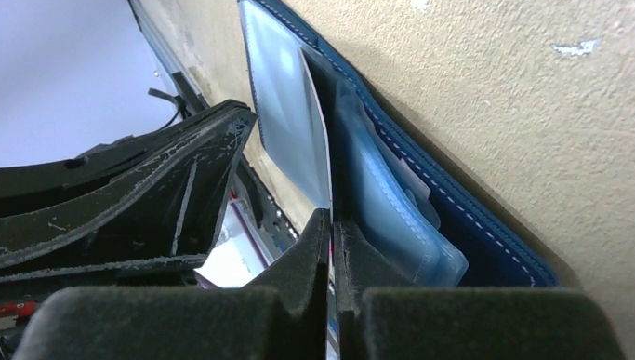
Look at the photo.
Between the surface at (271, 68) and the surface at (605, 114), the one that lies farther from the camera is the surface at (271, 68).
In camera coordinates, the surface at (501, 129) has a depth of 84 millimeters.
Of the surface at (458, 78) and the surface at (601, 152), the camera is closer to the surface at (601, 152).
Looking through the camera, the surface at (515, 55) is about 73 millimeters away.
